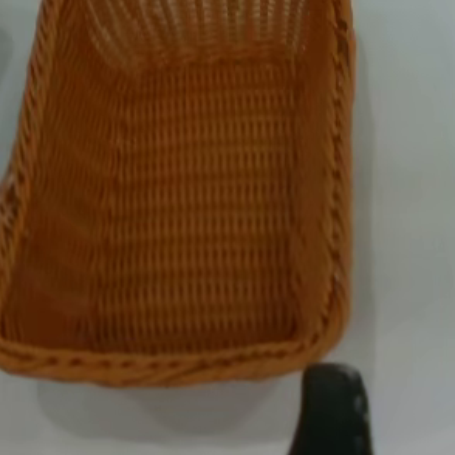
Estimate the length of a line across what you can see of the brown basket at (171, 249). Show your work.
Actual span ≈ 19.5 cm
Edges: (13, 154), (350, 160)
Apparent span = √((350 - 13)² + (160 - 154)²) = 337 px
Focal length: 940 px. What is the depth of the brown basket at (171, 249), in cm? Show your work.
Distance from the camera = focal length · actual span / apparent span = 940 · 19.5 / 337 = 54.4 cm
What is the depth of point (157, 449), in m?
0.525
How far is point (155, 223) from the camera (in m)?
0.597
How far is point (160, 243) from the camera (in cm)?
58.7
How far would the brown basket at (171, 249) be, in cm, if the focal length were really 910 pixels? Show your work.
Distance from the camera = focal length · actual span / apparent span = 910 · 19.5 / 337 = 52.7 cm
